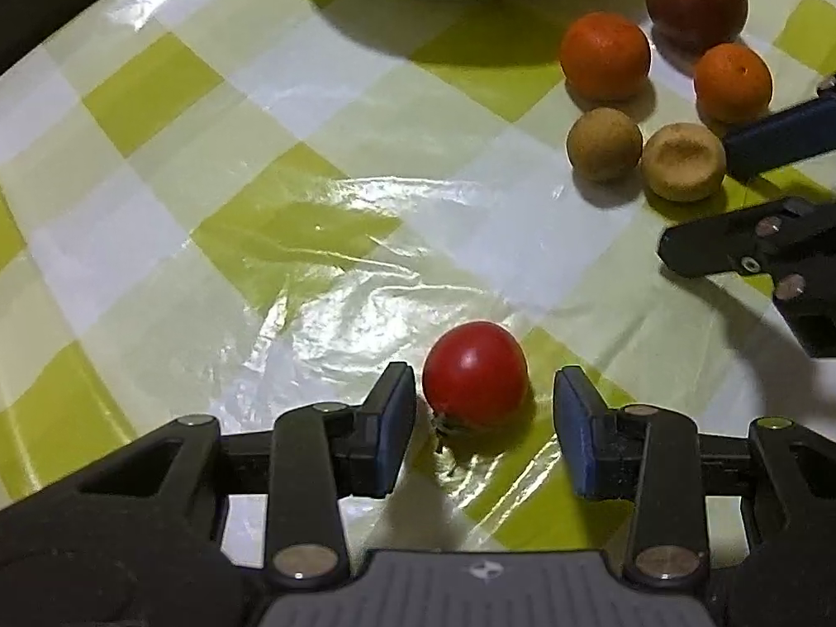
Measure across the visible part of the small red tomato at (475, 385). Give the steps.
Real size ≈ 2.7 cm
Endpoints: (475, 321), (475, 427)
Size in pixels = 427 - 321 = 106 px
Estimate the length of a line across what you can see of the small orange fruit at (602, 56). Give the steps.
Real size ≈ 3.4 cm
Endpoints: (559, 56), (650, 56)
Size in pixels = 650 - 559 = 91 px
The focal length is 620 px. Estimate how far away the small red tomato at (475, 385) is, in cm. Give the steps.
Depth = focal length * real size / size in pixels = 620 * 2.7 / 106 = 15.8 cm
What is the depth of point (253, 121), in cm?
22.8
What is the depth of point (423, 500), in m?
0.155
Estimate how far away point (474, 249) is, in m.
0.197
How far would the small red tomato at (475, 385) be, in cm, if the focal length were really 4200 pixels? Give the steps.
Depth = focal length * real size / size in pixels = 4200 * 2.7 / 106 = 107.0 cm
